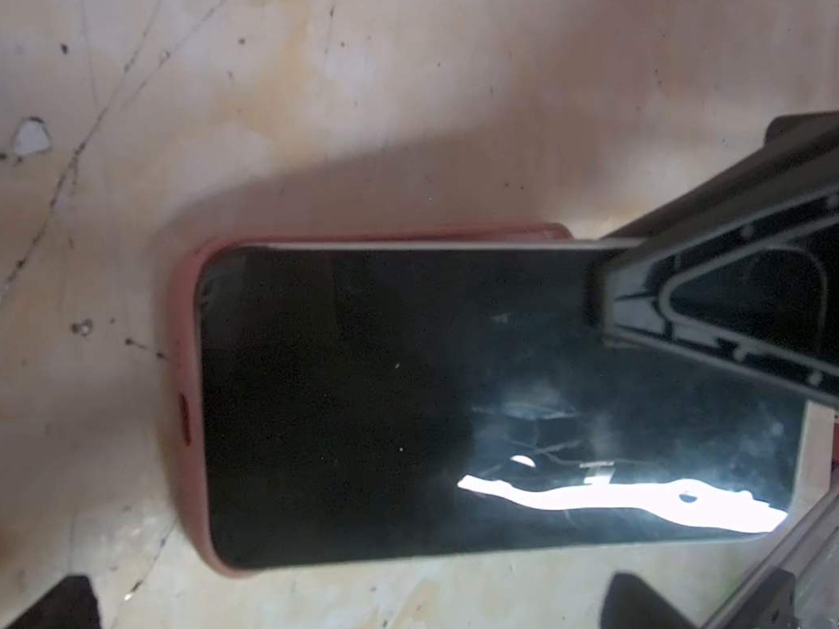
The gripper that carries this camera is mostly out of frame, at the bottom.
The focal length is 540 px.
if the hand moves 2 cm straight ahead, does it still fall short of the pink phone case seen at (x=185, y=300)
yes

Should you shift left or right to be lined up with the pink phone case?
left

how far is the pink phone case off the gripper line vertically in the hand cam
up: 3.5 cm

